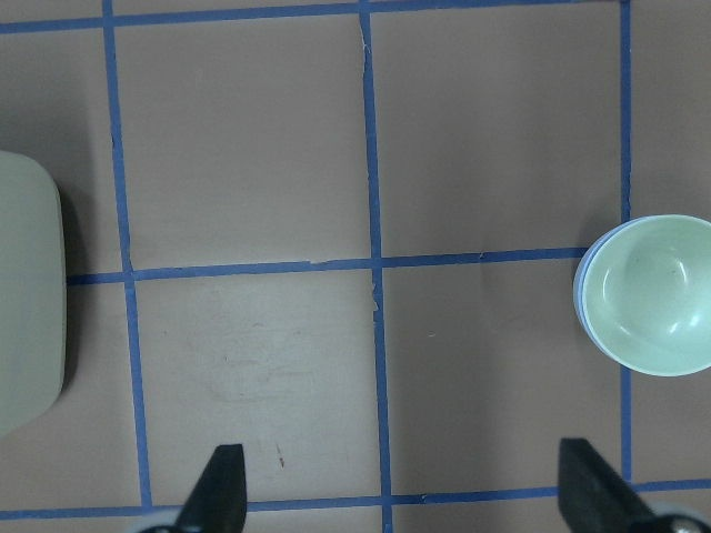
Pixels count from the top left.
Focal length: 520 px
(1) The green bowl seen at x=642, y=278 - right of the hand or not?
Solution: yep
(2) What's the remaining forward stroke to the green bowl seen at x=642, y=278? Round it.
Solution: 13 in
